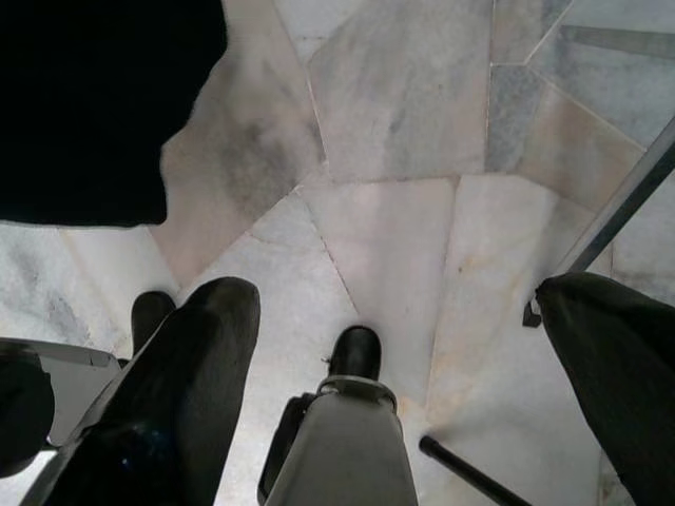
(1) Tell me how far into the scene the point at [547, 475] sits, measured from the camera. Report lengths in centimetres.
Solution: approximately 62.7 centimetres
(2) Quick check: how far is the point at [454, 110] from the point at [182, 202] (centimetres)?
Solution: approximately 42.0 centimetres
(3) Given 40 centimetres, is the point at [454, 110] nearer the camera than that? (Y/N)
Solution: N
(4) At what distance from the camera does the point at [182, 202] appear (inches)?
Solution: approximately 24.6 inches
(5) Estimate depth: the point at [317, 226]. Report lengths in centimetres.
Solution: approximately 62.7 centimetres
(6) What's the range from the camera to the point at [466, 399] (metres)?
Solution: approximately 0.628 metres
